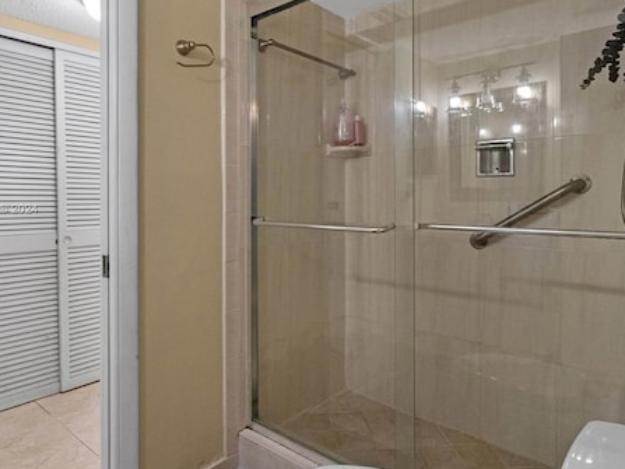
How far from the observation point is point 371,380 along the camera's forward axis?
196 cm

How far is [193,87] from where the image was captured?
176 centimetres

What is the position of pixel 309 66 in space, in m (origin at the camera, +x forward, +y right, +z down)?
(1.97, -0.01, -0.74)

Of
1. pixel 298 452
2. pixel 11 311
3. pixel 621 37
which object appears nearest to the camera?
pixel 621 37

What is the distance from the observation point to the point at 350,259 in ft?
6.66

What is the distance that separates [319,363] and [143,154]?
1175 mm

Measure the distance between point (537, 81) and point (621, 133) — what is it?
13.5 inches

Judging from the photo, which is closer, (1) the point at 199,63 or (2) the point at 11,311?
(1) the point at 199,63

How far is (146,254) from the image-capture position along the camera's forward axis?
5.43 ft

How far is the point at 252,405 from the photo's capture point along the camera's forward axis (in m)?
2.07

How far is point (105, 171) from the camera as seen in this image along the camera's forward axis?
1562 millimetres

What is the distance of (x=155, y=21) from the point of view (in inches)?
64.0

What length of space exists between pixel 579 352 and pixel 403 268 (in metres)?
0.69

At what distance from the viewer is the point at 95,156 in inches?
110

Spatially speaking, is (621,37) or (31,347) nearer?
(621,37)

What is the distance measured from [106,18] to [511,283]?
181cm

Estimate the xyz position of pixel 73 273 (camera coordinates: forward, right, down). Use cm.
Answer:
(276, -146, 23)

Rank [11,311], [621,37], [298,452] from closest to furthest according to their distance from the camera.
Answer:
[621,37] < [298,452] < [11,311]

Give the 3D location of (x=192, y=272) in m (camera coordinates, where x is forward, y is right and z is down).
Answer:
(1.81, -0.48, 0.15)

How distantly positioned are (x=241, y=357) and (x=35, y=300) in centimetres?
142

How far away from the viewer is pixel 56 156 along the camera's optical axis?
2.63 m

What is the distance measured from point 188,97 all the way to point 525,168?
4.39 feet

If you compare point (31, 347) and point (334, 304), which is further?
point (31, 347)
